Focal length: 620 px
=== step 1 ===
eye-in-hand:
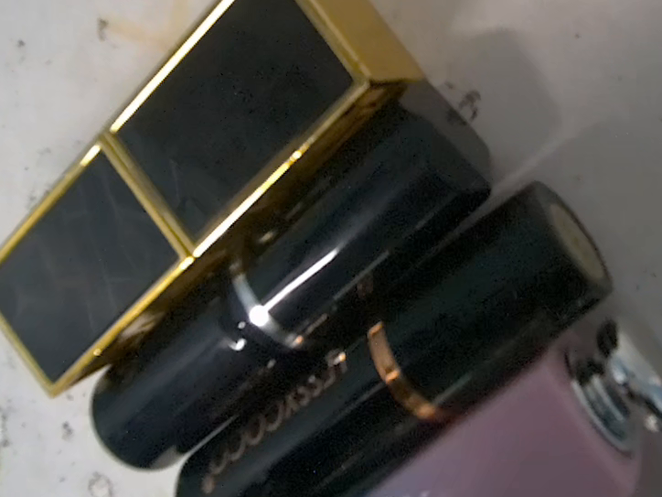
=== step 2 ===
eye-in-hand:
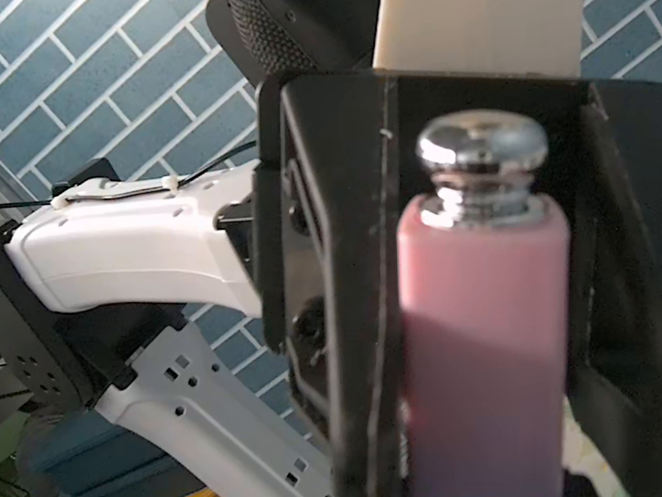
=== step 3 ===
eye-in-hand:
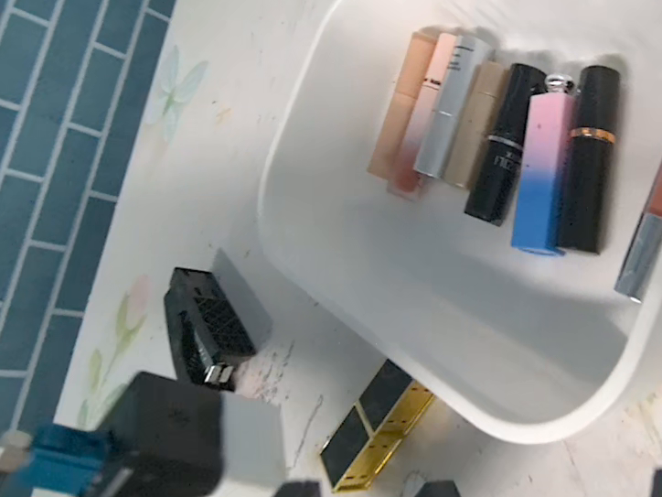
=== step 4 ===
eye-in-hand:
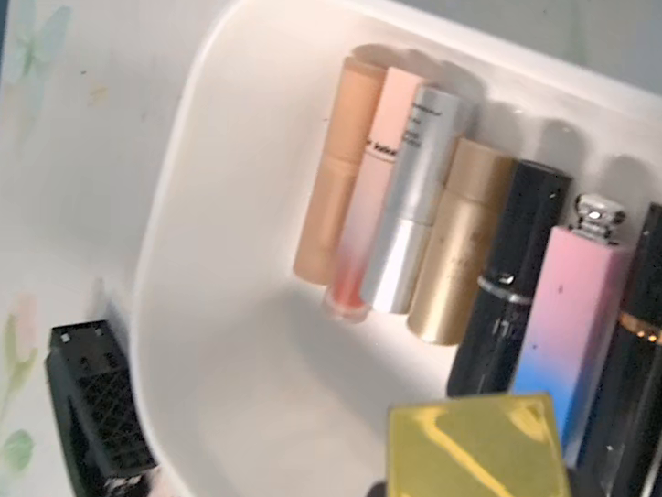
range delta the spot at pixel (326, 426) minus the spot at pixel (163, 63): -12.7 cm
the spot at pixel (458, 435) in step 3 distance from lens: 30.9 cm
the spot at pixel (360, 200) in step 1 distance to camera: 8.8 cm
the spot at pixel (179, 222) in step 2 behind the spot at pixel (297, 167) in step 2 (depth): 24.4 cm
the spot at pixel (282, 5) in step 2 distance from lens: 21.0 cm
